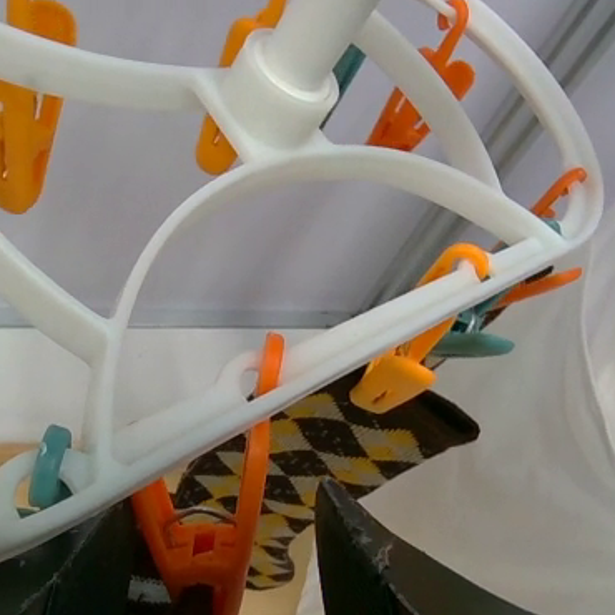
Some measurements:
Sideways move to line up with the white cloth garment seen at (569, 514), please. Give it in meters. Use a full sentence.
The left/right displacement of the white cloth garment seen at (569, 514) relative to the tool tip is 0.174m to the right.
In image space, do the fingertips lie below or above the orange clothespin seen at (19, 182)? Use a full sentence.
In the picture, the fingertips are below the orange clothespin seen at (19, 182).
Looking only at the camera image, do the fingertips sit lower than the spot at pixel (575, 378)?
Yep.
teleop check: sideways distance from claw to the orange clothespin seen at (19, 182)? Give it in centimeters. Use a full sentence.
The lateral move that lines the hand up with the orange clothespin seen at (19, 182) is 6.1cm to the left.
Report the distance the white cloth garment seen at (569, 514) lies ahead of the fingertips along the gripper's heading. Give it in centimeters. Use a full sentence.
Projected onto the approach axis, the distance from the fingertips to the white cloth garment seen at (569, 514) comes to 8.8cm.
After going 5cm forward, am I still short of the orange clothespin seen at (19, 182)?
yep
